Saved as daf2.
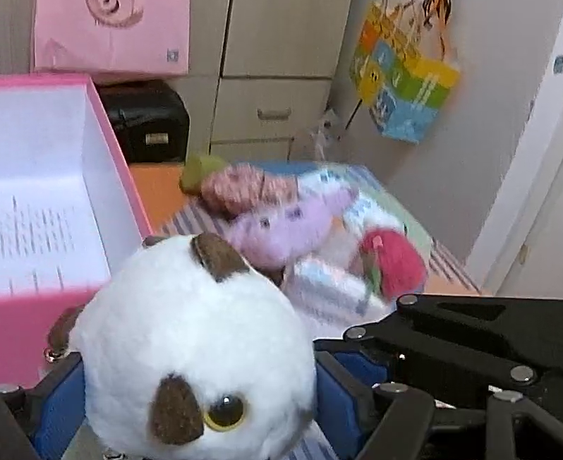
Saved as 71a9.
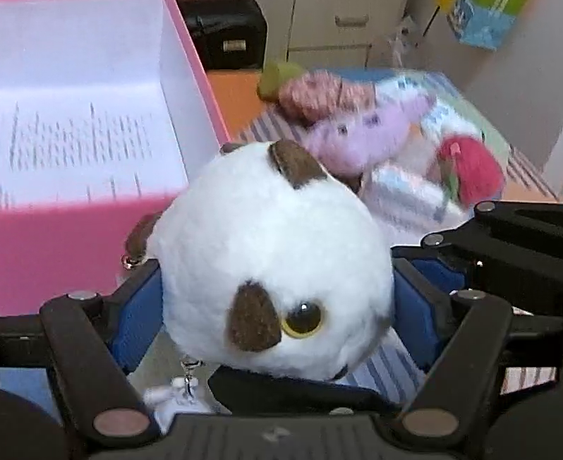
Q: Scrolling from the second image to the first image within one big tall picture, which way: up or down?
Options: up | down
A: up
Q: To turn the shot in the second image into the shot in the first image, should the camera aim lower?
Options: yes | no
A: no
